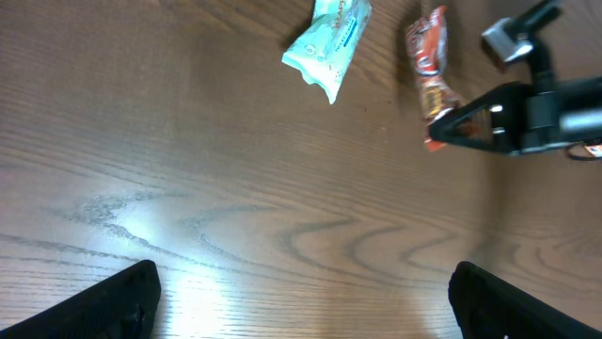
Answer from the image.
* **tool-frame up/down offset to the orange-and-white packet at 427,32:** 6 cm up
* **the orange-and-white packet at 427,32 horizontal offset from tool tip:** 15 cm right
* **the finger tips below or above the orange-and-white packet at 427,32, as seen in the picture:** below
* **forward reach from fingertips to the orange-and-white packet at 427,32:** 33 cm
